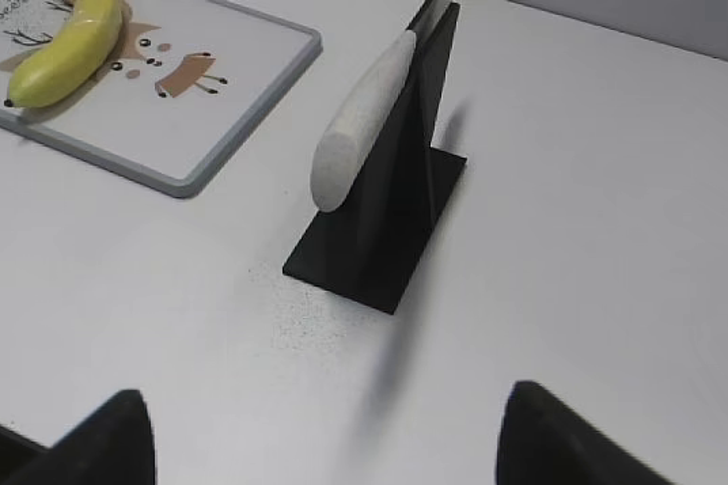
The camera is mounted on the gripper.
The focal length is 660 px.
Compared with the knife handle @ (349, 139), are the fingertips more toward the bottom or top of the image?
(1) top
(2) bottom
2
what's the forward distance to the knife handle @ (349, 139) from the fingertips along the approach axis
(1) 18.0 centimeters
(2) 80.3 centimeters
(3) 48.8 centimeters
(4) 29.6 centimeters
1
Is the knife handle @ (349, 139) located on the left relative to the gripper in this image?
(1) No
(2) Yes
1
